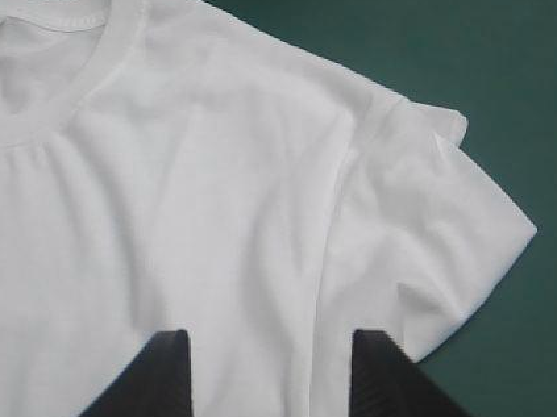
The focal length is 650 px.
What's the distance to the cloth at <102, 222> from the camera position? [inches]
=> 13.5in.
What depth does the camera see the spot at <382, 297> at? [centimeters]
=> I'd estimate 30.4cm.
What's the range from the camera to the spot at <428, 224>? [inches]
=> That's 12.6in.
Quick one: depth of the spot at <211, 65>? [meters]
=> Its depth is about 0.380m.
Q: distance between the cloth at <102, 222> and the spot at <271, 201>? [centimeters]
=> roughly 9.1cm
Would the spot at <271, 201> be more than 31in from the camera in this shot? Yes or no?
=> No
